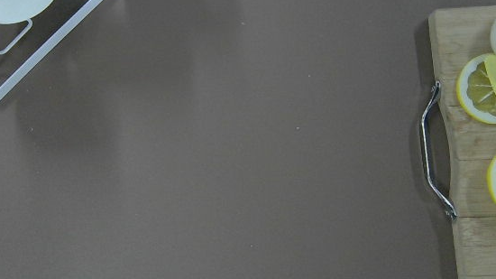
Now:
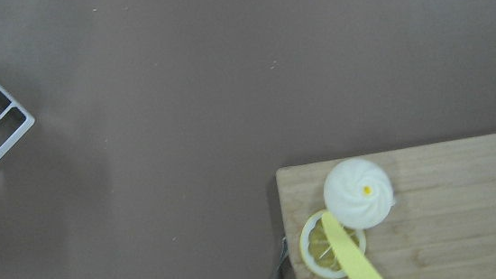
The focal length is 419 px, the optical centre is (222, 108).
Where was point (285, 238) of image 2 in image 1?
[438, 82]
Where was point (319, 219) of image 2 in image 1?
[482, 63]
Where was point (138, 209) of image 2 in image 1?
[271, 44]
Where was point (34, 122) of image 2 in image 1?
out of view
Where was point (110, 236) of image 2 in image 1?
[239, 68]
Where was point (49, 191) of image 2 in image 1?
[174, 19]
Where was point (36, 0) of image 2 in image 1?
out of view
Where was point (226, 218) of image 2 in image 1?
[368, 59]
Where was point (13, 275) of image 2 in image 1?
[134, 100]
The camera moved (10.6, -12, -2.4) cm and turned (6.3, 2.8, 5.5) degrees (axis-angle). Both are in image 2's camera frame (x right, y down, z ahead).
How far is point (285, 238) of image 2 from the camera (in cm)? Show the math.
Same point in image 1: (438, 82)
Lens distortion: small
With the camera's turn undone = (438, 82) rotated by (-6.3, -2.8, -5.5) degrees = (411, 109)
Shift in y = 109 - 238 = -129 px
Pixels from centre = 109 - 108 = 1 px
Depth = (focal length · move down - pixels from centre · move ahead) / shift = (419 · (-12) - 1 · (-2.4)) / (-129) = (-5028 - (-2.4)) / (-129) = -5025.6 / (-129) = 39.0 cm
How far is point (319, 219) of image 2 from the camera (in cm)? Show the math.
Same point in image 1: (482, 63)
Lens distortion: small
With the camera's turn undone = (482, 63) rotated by (-6.3, -2.8, -5.5) degrees = (449, 87)
Shift in y = 87 - 219 = -132 px
Pixels from centre = 87 - 108 = -21 px
Depth = (focal length · move down - pixels from centre · move ahead) / shift = (419 · (-12) - (-21) · (-2.4)) / (-132) = (-5028 - 50.4) / (-132) = -5078.4 / (-132) = 38.5 cm
